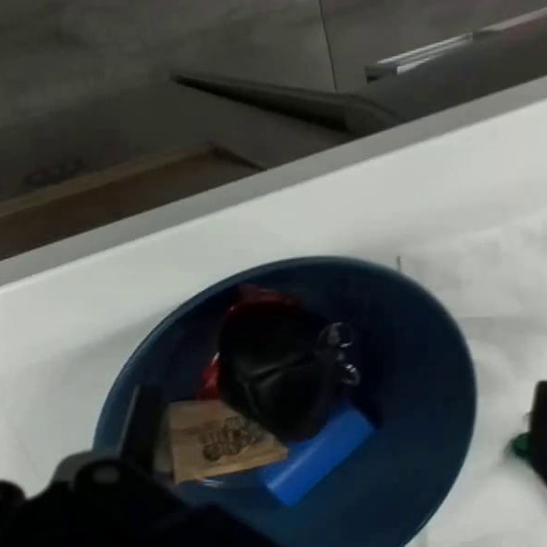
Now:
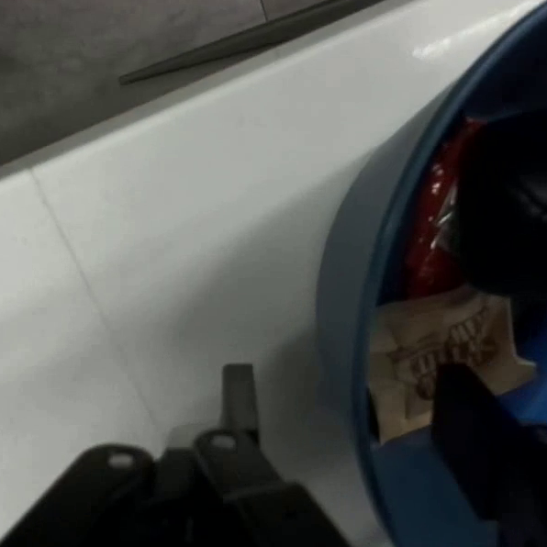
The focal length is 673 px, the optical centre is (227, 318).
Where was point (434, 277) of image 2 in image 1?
[216, 388]
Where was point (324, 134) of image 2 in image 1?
[149, 291]
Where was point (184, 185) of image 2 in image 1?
[48, 318]
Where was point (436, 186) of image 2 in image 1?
[212, 337]
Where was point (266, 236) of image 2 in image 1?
[104, 349]
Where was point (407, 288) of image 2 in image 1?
[198, 392]
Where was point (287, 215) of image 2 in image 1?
[120, 337]
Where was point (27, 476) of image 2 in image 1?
out of view
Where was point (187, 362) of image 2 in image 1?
[45, 418]
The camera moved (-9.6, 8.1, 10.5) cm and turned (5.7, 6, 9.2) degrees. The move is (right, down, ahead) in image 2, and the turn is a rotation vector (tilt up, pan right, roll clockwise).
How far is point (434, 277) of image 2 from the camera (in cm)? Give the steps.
Same point in image 1: (216, 388)
Lens distortion: small
Corrected for the turn = (216, 388) rotated by (-5.7, -6, -9.2) degrees = (162, 464)
Parallax in x = 162 − 434 = -272 px
Pixels from centre = 162 − 227 = -65 px
Depth = (focal length × move right − pixels from centre × move ahead) / parallax = (673 × (-9.6) − (-65) × 10.5) / (-272) = (-6460.8 − (-682.5)) / (-272) = -5778.3 / (-272) = 21.2 cm
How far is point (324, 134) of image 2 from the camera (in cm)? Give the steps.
Same point in image 1: (149, 291)
Lens distortion: small
Corrected for the turn = (149, 291) rotated by (-5.7, -6, -9.2) degrees = (78, 377)
Parallax in x = 78 − 324 = -246 px
Pixels from centre = 78 − 227 = -149 px
Depth = (focal length × move right − pixels from centre × move ahead) / parallax = (673 × (-9.6) − (-149) × 10.5) / (-246) = (-6460.8 − (-1564.5)) / (-246) = -4896.3 / (-246) = 19.9 cm
